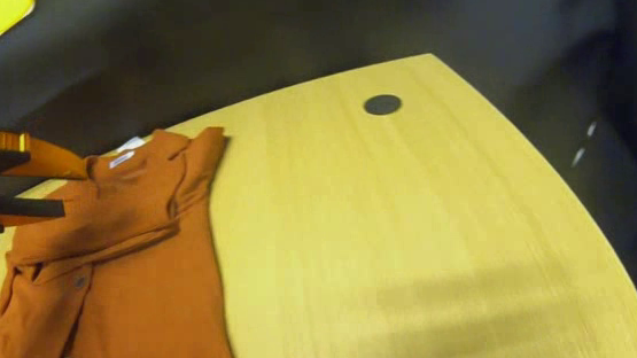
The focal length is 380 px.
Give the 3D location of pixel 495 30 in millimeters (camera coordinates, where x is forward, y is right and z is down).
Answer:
(551, 316, -305)

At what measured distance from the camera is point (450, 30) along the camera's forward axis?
56.3 centimetres

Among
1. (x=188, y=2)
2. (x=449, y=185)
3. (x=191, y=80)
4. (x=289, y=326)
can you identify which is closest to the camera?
(x=289, y=326)

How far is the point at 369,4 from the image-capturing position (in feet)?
1.692

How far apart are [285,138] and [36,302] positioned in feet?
1.441

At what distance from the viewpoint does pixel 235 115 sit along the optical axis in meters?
0.607

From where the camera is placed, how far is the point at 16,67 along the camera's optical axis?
432mm

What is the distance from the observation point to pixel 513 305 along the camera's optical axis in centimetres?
24.9

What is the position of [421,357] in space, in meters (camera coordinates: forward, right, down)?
(0.238, 0.082, 0.146)

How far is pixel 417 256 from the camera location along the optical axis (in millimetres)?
312

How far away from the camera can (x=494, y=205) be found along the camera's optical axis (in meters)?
0.330

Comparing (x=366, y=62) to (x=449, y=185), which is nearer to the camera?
(x=449, y=185)

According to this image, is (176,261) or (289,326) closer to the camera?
(289,326)

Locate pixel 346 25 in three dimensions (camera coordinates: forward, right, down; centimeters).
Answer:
(54.6, 5.1, -27.9)

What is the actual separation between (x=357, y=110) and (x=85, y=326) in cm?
47.3

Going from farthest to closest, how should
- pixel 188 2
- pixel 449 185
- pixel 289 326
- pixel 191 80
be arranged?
pixel 191 80 > pixel 188 2 > pixel 449 185 > pixel 289 326

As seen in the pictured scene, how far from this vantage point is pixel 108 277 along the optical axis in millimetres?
374

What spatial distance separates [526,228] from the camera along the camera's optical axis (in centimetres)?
30.0

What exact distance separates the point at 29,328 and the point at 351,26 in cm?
68.4

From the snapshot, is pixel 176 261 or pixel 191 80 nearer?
pixel 176 261

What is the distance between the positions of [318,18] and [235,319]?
0.489m

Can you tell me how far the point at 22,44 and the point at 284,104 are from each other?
453 millimetres

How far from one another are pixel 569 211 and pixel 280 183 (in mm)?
323
